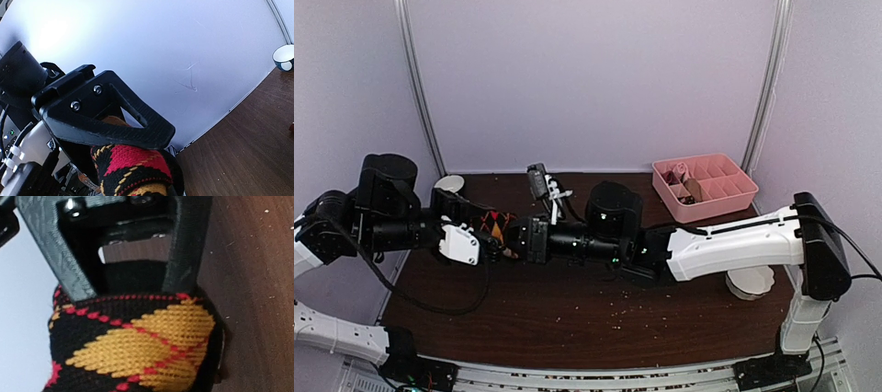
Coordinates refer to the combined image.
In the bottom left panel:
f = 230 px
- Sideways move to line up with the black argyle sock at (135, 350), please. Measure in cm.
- right by 0.3 centimetres
